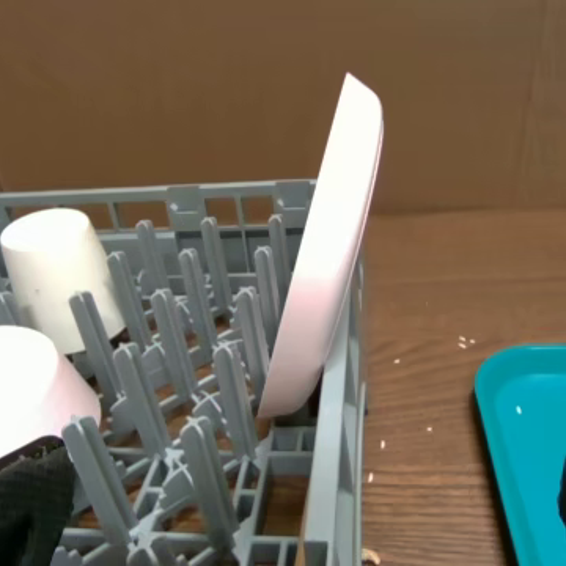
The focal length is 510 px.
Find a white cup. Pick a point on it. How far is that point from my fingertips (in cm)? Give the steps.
Where the fingertips would meet: pixel (313, 465), depth ≈ 9.5 cm
White cup: pixel (54, 250), depth ≈ 33.6 cm
Forward = object depth - fingertip depth = 33.6 - 9.5 = 24.1 cm
Right of the fingertips ≈ -17.4 cm
Down from the fingertips ≈ -5.6 cm
Distance = sqrt(forward^2 + right^2 + down^2) = sqrt(24.1^2 + (-17.4)^2 + (-5.6)^2) = 30.2 cm
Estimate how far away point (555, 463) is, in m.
0.285
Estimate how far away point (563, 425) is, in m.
0.308
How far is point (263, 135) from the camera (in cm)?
57.8
